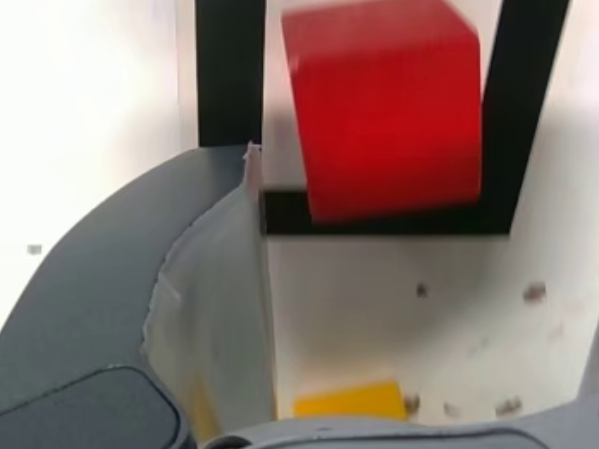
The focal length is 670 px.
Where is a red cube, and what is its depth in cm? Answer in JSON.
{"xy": [384, 67], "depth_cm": 14.1}
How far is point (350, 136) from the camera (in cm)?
14.7
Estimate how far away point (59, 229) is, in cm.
20.8
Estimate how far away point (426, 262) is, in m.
0.218
